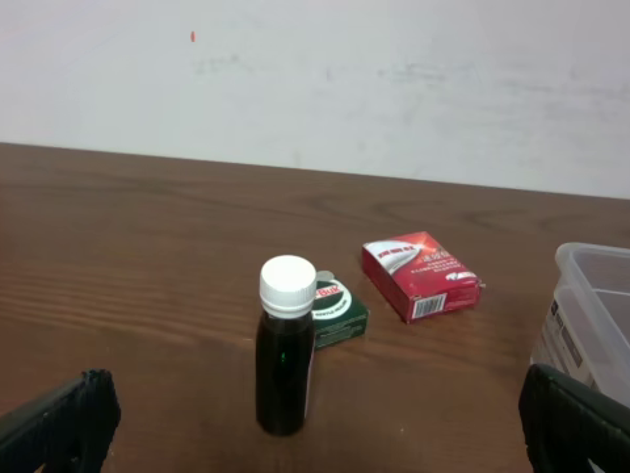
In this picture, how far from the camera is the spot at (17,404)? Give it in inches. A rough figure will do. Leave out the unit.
10
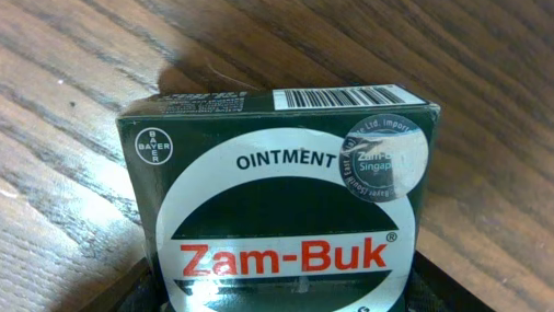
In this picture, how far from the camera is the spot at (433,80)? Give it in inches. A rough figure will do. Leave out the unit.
4
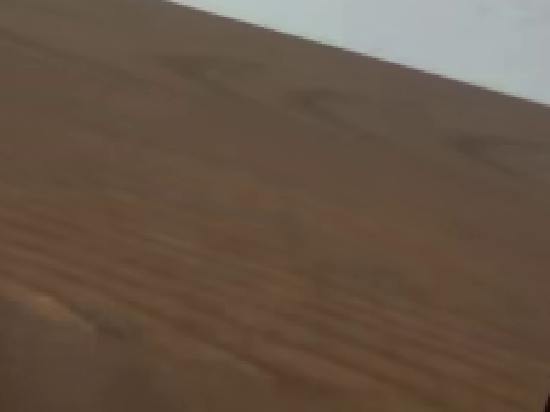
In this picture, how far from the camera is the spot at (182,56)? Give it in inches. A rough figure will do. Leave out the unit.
21
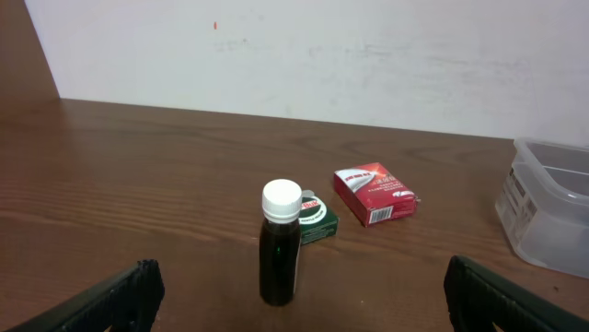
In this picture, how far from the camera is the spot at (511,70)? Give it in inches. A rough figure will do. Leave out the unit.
21
